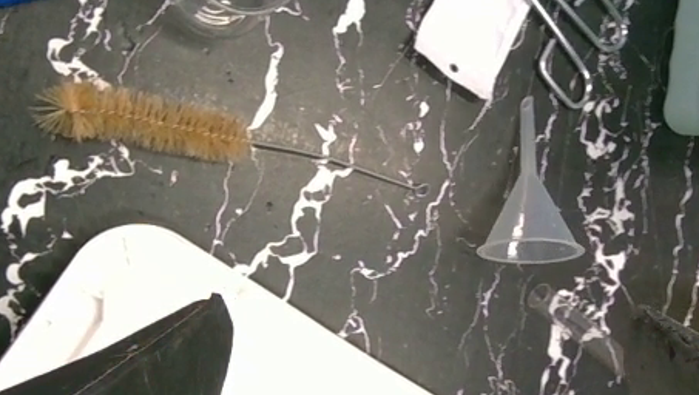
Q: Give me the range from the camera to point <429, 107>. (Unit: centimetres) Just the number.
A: 40.1
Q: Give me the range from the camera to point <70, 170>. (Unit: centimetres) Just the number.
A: 33.9
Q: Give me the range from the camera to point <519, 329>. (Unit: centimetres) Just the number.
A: 42.8
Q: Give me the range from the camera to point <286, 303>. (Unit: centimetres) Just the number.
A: 37.6
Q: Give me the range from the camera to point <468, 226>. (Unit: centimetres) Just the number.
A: 41.3
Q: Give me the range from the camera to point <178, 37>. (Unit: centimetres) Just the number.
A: 35.4
